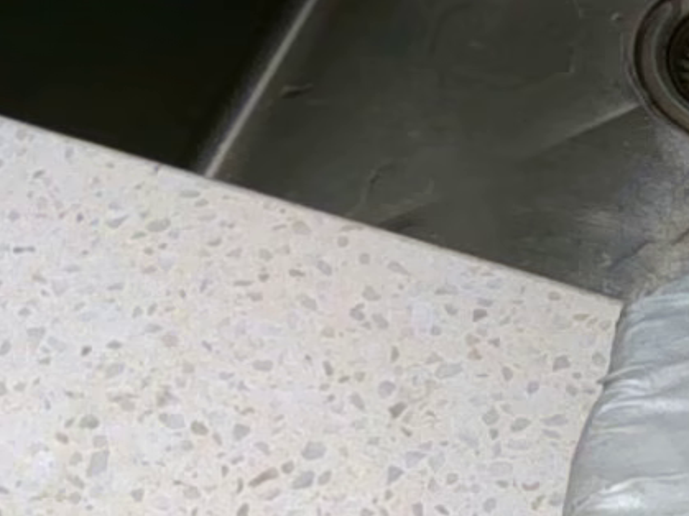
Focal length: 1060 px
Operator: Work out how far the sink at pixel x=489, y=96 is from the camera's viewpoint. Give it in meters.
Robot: Close to 0.590 meters.
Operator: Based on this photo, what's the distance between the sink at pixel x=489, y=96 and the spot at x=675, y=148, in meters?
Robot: About 0.106 meters, straight-line.
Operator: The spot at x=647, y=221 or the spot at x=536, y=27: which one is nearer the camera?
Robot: The spot at x=647, y=221 is closer to the camera.
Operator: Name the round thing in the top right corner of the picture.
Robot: A sink drain
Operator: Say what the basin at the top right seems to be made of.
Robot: Stainless steel
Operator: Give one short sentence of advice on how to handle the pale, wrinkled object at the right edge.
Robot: Grip it gently, since its wrinkled surface looks soft and could deform or tear.
